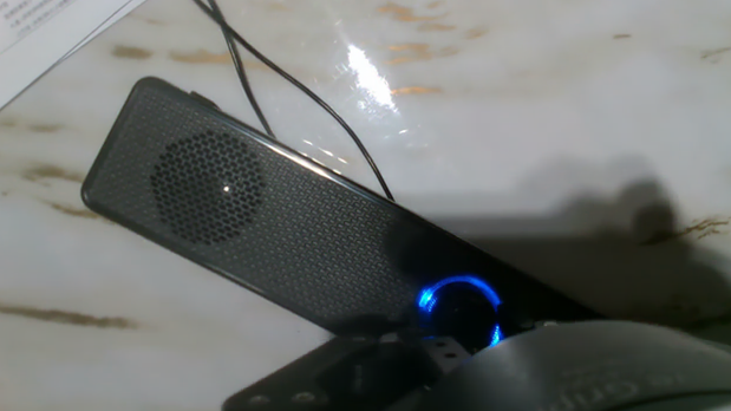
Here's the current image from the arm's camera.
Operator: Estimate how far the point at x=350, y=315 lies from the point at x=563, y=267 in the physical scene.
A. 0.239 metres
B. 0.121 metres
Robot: B
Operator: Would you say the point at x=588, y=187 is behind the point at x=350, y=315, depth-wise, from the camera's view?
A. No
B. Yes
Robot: B
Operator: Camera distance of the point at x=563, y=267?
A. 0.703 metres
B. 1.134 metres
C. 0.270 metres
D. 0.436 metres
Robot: C
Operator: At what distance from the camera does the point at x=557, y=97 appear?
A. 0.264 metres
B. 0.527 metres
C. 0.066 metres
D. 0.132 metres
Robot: A
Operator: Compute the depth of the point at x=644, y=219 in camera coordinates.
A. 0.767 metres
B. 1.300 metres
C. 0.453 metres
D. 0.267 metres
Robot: D
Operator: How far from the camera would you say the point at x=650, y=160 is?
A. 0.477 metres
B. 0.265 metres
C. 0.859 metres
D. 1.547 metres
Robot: B
